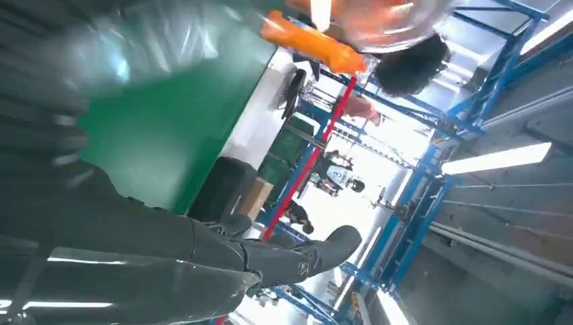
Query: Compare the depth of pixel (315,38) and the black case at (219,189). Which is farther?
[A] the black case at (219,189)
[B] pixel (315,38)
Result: A
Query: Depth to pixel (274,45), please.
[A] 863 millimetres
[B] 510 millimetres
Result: A
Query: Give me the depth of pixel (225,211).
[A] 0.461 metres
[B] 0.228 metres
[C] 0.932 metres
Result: C
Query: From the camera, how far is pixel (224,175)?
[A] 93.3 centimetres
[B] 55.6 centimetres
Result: A
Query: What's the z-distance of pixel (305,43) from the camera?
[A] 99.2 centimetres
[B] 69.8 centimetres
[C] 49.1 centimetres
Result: B
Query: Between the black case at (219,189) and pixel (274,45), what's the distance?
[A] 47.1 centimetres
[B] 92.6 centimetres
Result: A
